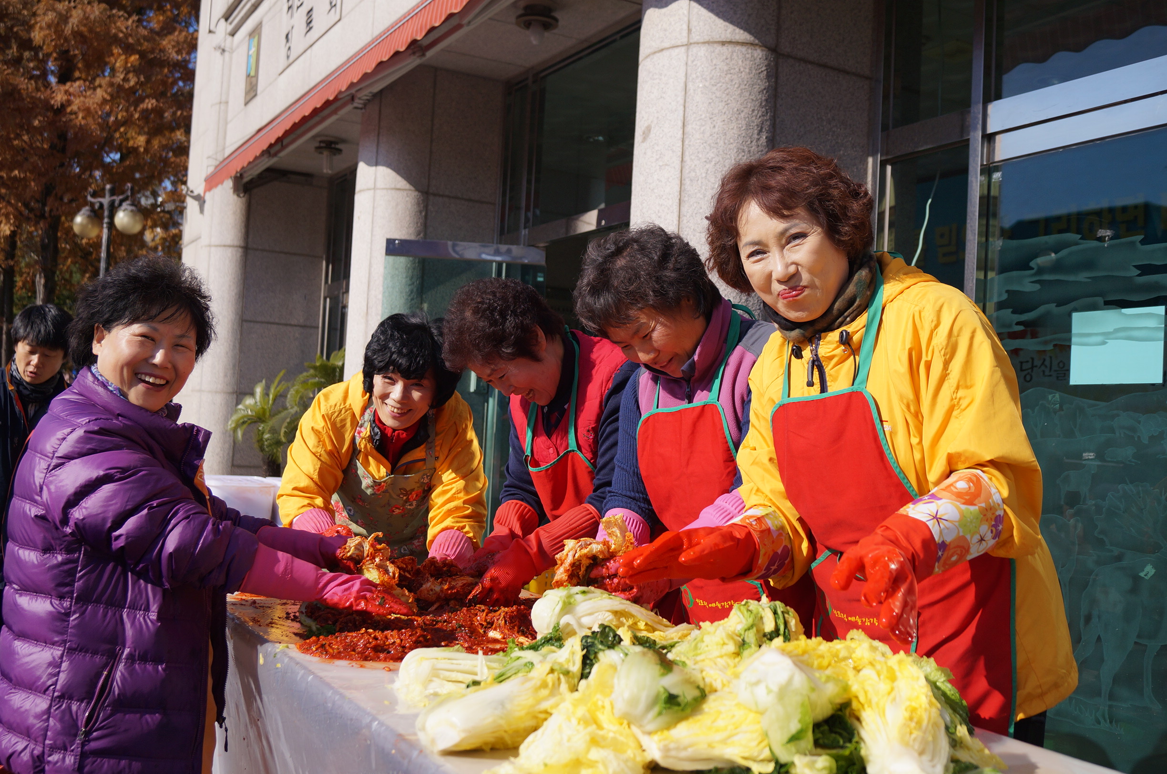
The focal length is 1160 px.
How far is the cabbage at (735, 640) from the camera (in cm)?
160.0
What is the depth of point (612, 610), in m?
1.725
